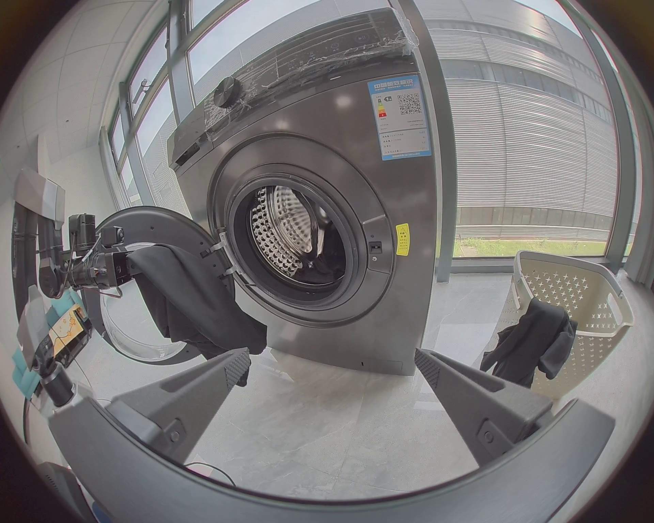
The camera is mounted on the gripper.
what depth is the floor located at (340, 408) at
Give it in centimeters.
~44.1 centimeters
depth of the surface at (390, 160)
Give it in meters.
~0.209 meters
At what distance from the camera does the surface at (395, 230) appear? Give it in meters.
~0.257 meters
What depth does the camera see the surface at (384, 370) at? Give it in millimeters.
~482 millimeters
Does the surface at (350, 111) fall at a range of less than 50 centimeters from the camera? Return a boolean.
true
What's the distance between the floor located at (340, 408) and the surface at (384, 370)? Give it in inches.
~7.1 inches
